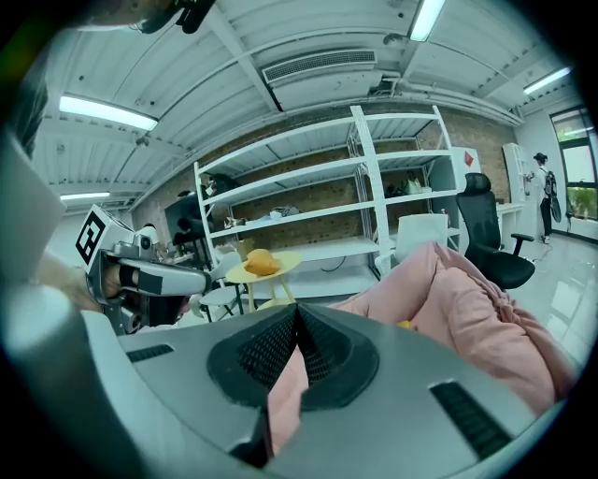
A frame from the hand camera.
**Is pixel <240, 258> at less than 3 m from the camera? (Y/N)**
Y

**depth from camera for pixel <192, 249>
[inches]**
Approximately 98.1 in.

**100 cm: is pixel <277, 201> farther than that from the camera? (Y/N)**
Y

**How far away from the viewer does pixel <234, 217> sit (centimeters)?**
The depth is 224.7 cm.

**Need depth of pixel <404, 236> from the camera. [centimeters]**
Pixel <404, 236> sits about 113.0 cm away.

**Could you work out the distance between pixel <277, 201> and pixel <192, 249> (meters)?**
~2.026 m

